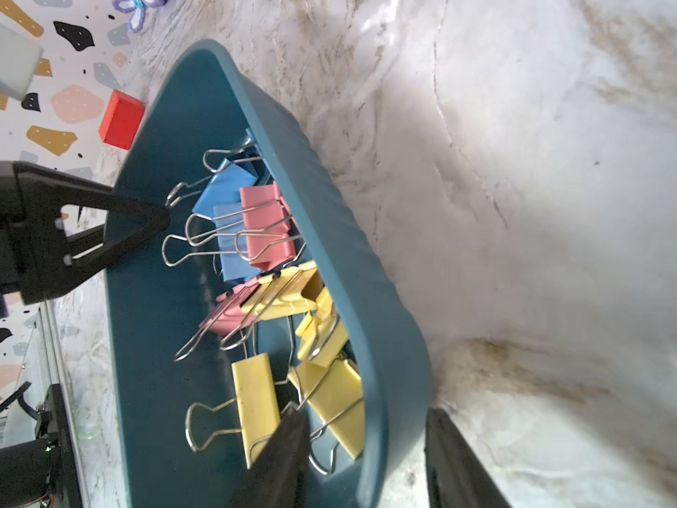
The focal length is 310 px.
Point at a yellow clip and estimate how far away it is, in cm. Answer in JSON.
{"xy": [303, 281], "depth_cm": 16.5}
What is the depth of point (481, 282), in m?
0.14
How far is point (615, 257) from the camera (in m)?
0.11
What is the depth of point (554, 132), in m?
0.13
